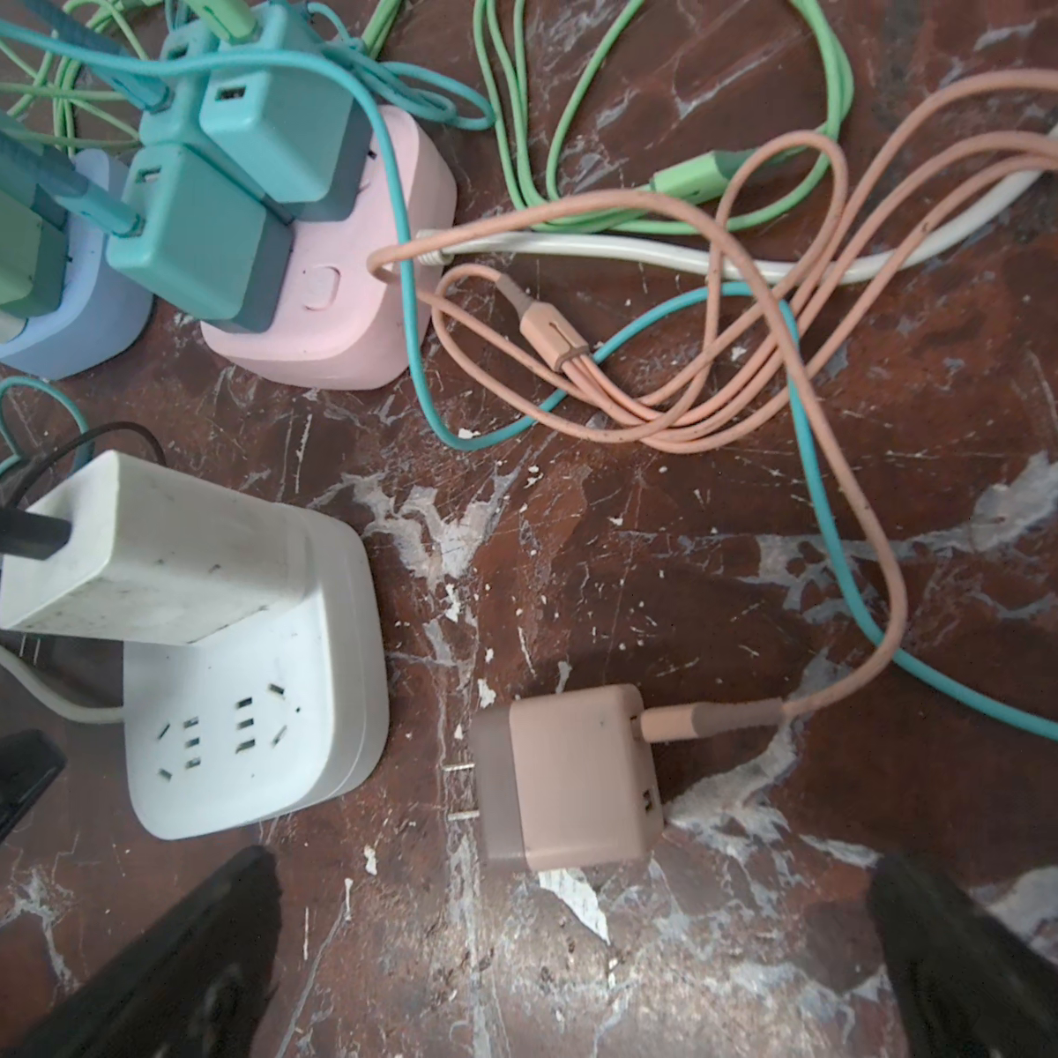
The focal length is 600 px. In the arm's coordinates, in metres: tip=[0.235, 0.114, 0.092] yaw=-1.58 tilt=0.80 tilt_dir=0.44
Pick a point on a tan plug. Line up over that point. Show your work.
Tan plug: at (577, 778)
Going straight down, the gripper lands at: (670, 796)
Gap right in the picture ~ -0.021 m
Gap up in the picture ~ 0.005 m
Picture right, in the arm's axes = (cos(yaw), sin(yaw)) = (cos(-1.58), sin(-1.58)) = (-0.009, -1.000)
Picture up, in the arm's axes = (-sin(yaw), cos(yaw)) = (1.000, -0.009)
Move = gap right * picture right + gap up * picture up = -0.021 * (-0.009, -1.000) + 0.005 * (1.000, -0.009) = (0.005, 0.021) m
New position = tip + move = (0.235, 0.114) + (0.005, 0.021) = (0.240, 0.135) m
Length of the move = sqrt(0.005**2 + 0.021**2) = 0.022 m
Lined up before the move (within 0.02 m)? 0.022 >= 0.02, so no
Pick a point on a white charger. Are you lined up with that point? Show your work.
White charger: at (154, 548)
Going straight down, the gripper lands at: (670, 796)
Gap right in the picture ~ -0.114 m
Gap up in the picture ~ 0.060 m
Picture right, in the arm's axes = (cos(yaw), sin(yaw)) = (cos(-1.58), sin(-1.58)) = (-0.009, -1.000)
Picture up, in the arm's axes = (-sin(yaw), cos(yaw)) = (1.000, -0.009)
Move = gap right * picture right + gap up * picture up = -0.114 * (-0.009, -1.000) + 0.060 * (1.000, -0.009) = (0.061, 0.113) m
New position = tip + move = (0.235, 0.114) + (0.061, 0.113) = (0.296, 0.227) m
Length of the move = sqrt(0.061**2 + 0.113**2) = 0.128 m
Lined up (within 0.02 m)? 0.128 >= 0.02, so no
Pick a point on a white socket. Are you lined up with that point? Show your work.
White socket: at (256, 725)
Going straight down, the gripper lands at: (670, 796)
Gap right in the picture ~ -0.131 m
Gap up in the picture ~ 0.016 m
Picture right, in the arm's axes = (cos(yaw), sin(yaw)) = (cos(-1.58), sin(-1.58)) = (-0.009, -1.000)
Picture up, in the arm's axes = (-sin(yaw), cos(yaw)) = (1.000, -0.009)
Move = gap right * picture right + gap up * picture up = -0.131 * (-0.009, -1.000) + 0.016 * (1.000, -0.009) = (0.017, 0.131) m
New position = tip + move = (0.235, 0.114) + (0.017, 0.131) = (0.252, 0.245) m
Length of the move = sqrt(0.017**2 + 0.131**2) = 0.132 m
Lined up (within 0.02 m)? 0.132 >= 0.02, so no
